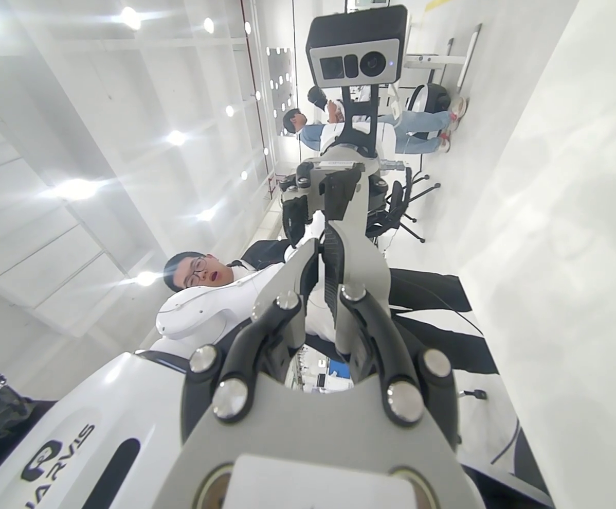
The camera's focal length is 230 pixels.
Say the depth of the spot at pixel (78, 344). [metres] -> 3.097 metres.
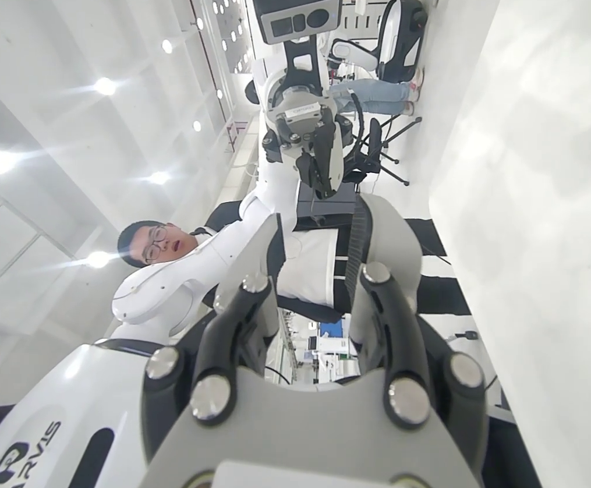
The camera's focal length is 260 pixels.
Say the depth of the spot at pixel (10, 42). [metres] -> 2.486 metres.
